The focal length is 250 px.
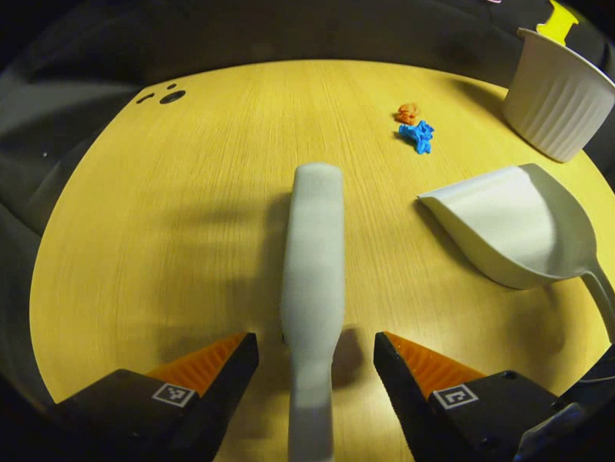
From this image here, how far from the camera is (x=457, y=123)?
29.0 centimetres

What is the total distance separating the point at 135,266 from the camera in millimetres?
190

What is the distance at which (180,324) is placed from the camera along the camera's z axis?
165 mm

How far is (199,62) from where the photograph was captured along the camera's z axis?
385 mm

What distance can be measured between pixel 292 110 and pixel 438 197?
8.82 inches

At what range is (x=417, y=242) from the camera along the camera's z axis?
0.199m

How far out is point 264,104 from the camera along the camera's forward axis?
0.999ft

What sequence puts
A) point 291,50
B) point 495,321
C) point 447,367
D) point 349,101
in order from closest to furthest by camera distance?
point 447,367
point 495,321
point 349,101
point 291,50

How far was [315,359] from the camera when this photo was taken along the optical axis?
0.107 metres

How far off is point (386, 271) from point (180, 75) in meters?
0.605

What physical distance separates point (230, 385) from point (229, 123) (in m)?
0.315

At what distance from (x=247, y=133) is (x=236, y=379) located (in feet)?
0.921

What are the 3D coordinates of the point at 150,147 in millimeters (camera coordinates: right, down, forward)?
(-216, -129, 272)

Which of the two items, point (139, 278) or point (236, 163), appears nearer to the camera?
point (139, 278)

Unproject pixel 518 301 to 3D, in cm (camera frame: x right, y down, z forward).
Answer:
(20.1, 7.8, 16.2)

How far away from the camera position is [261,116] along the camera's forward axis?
0.289 metres

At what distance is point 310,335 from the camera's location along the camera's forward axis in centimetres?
11.1

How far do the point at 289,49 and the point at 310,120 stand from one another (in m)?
0.307

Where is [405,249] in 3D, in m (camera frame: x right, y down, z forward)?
(0.083, 0.018, 0.196)

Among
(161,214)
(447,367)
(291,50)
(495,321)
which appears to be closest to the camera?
(447,367)

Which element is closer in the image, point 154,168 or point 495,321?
point 495,321

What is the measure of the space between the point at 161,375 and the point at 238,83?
0.459 m
